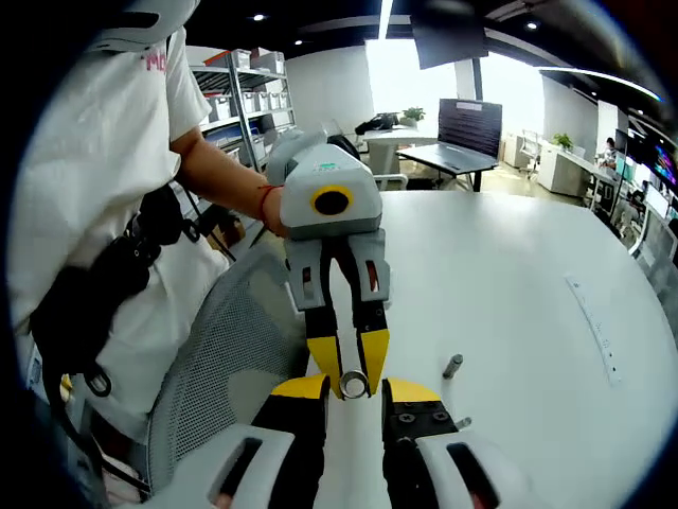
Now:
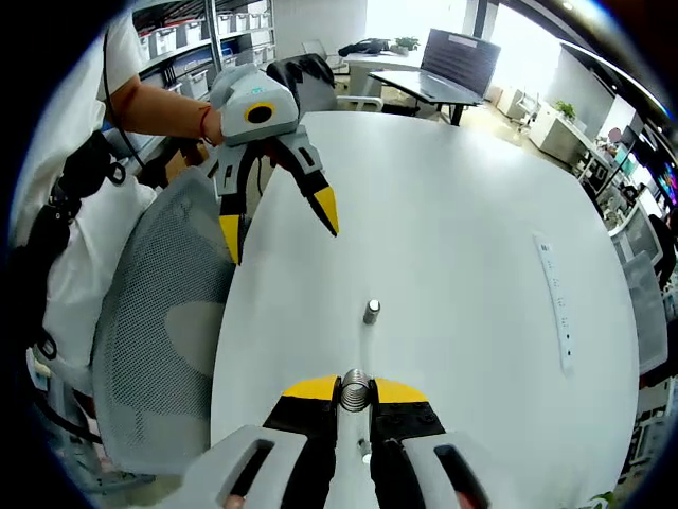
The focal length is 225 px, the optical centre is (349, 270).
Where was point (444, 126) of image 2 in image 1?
[469, 194]
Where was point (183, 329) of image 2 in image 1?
[259, 395]
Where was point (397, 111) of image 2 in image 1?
[423, 186]
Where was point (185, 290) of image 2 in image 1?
[262, 357]
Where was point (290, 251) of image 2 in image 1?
hidden
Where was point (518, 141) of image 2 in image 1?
[531, 190]
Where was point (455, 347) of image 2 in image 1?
[518, 385]
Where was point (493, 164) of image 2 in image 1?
[518, 221]
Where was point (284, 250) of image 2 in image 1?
hidden
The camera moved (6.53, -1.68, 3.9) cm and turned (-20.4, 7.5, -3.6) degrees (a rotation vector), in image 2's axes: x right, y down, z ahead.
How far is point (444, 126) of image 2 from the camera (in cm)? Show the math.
Same point in image 1: (469, 194)
Lens distortion: too large to triangulate
Depth ≈ 56.3 cm
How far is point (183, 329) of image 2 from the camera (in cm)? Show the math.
Same point in image 1: (259, 395)
Lens distortion: too large to triangulate
Depth ≈ 25.1 cm
